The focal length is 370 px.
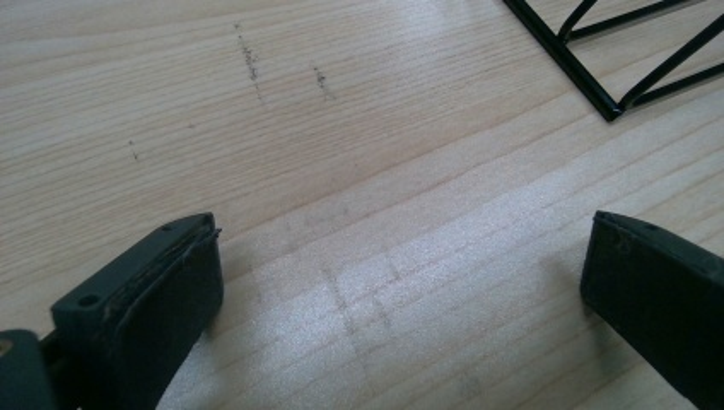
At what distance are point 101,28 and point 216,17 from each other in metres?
0.043

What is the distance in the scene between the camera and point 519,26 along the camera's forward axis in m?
0.138

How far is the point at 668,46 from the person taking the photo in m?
0.133

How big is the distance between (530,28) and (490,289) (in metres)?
0.100

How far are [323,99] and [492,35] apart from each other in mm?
68

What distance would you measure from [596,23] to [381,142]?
0.318 ft

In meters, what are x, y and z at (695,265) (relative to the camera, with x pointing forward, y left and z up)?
(0.061, -0.055, -0.010)

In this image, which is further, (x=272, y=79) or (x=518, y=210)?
(x=272, y=79)

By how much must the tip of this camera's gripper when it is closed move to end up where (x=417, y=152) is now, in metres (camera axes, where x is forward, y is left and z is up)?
(0.003, -0.008, 0.024)

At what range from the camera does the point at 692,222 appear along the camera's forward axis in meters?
0.105

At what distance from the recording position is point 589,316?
0.095 m

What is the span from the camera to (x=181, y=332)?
7.0 centimetres

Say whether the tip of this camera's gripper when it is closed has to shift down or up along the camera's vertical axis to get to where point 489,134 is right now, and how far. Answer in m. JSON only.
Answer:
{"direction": "up", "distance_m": 0.030}

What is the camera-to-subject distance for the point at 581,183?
0.111 meters

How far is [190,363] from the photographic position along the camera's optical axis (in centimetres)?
9.2

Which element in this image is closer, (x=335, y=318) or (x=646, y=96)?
(x=335, y=318)

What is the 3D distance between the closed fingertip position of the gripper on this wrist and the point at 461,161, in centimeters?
3.0

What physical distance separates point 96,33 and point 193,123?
0.061 meters

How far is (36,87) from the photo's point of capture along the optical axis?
5.06 inches

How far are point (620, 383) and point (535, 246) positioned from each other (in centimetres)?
3.7

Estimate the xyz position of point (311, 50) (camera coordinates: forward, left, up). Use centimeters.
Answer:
(13.4, 1.8, 5.6)

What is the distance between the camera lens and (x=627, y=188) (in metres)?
0.110

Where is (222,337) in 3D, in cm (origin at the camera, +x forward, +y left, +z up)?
(9.4, 3.6, -3.4)

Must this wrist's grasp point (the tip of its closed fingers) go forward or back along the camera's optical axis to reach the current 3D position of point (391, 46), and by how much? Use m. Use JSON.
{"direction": "forward", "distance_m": 0.021}
